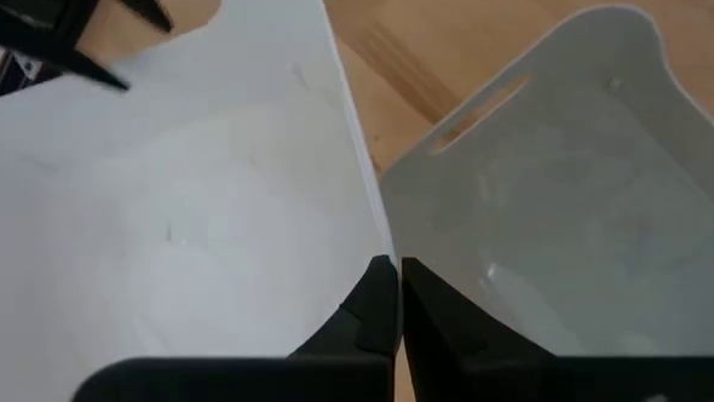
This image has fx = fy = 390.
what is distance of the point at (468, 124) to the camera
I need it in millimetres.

242

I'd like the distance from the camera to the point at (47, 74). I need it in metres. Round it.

0.42

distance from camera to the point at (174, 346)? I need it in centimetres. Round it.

21

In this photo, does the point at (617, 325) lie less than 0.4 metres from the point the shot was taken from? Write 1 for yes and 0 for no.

1

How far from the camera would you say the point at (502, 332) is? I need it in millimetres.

63

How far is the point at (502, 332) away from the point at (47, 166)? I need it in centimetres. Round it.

25

